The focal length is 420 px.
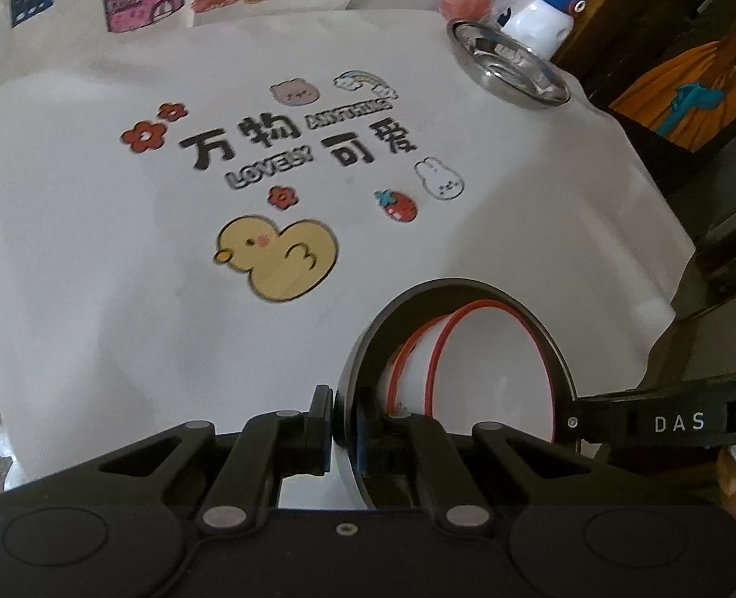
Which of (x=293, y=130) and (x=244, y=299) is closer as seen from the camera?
(x=244, y=299)

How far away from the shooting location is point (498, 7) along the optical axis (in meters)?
0.42

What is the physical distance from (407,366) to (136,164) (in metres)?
0.21

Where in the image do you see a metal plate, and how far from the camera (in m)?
[350, 381], 0.141 m

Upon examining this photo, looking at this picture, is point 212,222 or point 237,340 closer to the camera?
point 237,340

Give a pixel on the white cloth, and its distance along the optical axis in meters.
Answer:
(120,248), 0.202 meters

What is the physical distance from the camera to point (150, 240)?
0.690 ft

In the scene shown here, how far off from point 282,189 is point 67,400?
18.1 centimetres

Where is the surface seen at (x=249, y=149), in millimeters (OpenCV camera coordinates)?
(-80, -102, 262)

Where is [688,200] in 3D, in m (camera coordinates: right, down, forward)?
(1.486, -0.447, 1.448)

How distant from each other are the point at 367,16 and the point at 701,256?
2.39 metres

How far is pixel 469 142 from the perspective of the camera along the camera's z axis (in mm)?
352

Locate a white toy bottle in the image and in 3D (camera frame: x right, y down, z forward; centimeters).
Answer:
[542, 15], at (24.6, -38.8, 43.4)

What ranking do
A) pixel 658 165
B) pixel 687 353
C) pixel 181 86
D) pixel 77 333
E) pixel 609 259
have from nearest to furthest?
1. pixel 77 333
2. pixel 181 86
3. pixel 609 259
4. pixel 658 165
5. pixel 687 353

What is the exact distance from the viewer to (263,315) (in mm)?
218

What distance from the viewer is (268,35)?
329 mm

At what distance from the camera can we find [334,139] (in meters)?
0.29

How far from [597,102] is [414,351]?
95.1 cm

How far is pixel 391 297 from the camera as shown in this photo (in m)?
0.25

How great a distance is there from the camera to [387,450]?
9.9 cm
